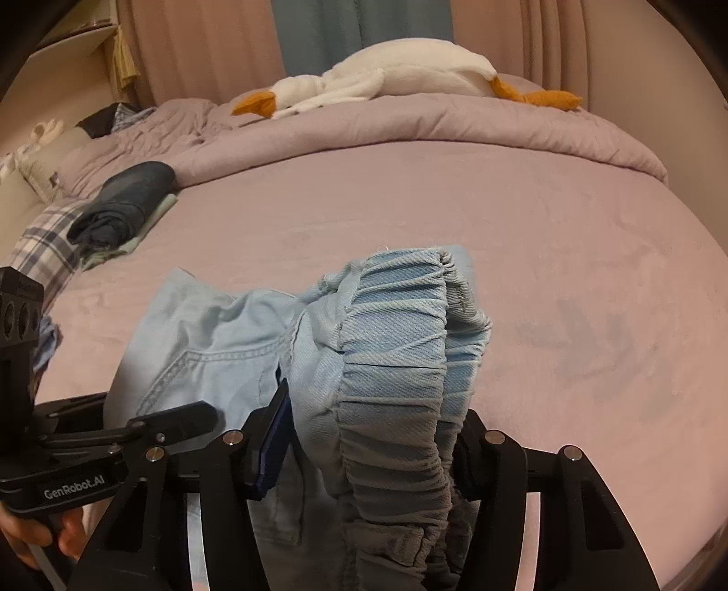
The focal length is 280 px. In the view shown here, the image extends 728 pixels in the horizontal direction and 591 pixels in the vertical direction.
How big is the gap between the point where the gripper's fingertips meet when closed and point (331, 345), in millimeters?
55

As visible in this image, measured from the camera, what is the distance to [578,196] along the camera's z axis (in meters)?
0.23

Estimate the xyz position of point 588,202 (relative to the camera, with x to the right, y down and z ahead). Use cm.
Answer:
(25.3, -12.3, 22.3)

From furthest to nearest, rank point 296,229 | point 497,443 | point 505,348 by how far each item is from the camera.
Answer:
1. point 296,229
2. point 505,348
3. point 497,443

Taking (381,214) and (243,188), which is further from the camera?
(243,188)

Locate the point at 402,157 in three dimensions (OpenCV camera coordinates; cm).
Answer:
(5.3, -21.1, 34.2)

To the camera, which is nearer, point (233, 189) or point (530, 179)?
point (530, 179)

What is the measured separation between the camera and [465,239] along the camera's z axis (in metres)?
0.21

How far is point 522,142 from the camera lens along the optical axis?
33.7cm

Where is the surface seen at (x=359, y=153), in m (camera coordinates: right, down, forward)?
(-0.006, -0.234, 0.371)

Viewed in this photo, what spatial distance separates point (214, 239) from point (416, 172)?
24.8 cm

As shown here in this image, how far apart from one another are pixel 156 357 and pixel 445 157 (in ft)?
1.26

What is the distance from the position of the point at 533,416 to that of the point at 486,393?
0.03 m

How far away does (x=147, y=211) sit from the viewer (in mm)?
333

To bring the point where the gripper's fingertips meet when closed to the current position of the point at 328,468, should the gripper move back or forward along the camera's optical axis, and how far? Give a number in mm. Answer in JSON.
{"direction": "back", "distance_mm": 50}

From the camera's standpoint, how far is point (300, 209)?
11.11 inches

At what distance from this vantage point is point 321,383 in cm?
7.9

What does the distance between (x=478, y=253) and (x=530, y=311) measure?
62 millimetres

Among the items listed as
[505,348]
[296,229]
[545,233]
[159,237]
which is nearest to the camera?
[505,348]

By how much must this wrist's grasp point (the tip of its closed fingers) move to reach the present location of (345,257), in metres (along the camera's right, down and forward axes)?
(-0.016, -0.077, 0.085)

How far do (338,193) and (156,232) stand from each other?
29.8 cm

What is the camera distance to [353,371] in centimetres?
7.5

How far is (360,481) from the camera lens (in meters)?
0.07

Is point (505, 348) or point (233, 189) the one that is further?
point (233, 189)

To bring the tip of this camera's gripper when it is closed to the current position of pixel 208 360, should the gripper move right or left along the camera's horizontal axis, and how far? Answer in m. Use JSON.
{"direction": "left", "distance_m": 0.097}

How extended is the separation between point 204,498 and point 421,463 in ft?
0.19

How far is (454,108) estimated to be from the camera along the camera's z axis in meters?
0.35
